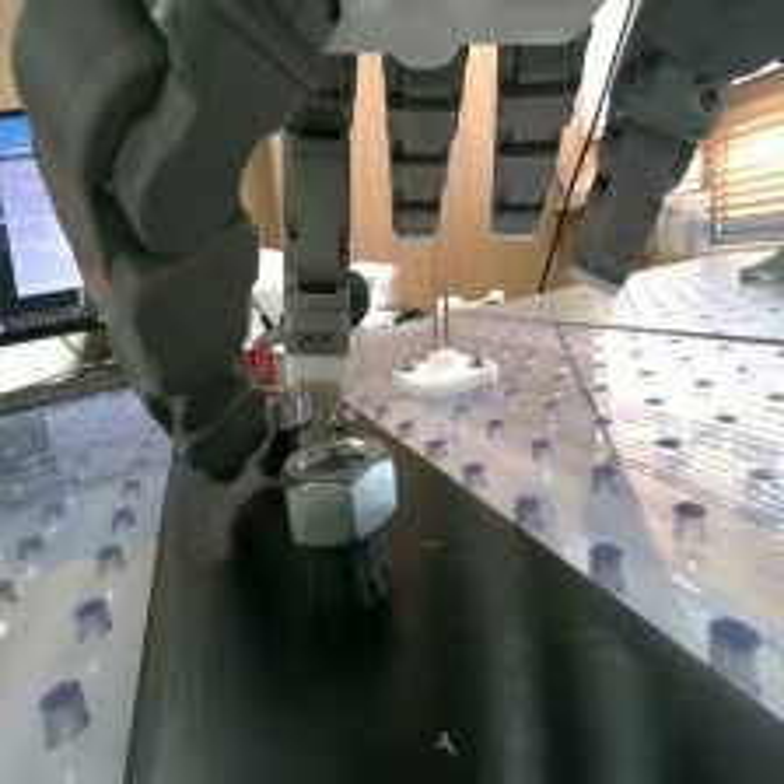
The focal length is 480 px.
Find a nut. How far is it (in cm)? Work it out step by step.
Location: (337, 491)
Opposite edges: (290, 498), (397, 483)
Size in the image = √((397 - 290)² + (498 - 483)²) = 108 px
True size ≈ 1.8 cm
Depth = focal length · true size / size in the image = 480 · 1.8 / 108 = 8.0 cm
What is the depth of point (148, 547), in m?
0.129
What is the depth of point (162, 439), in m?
0.225
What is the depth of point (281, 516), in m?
0.114
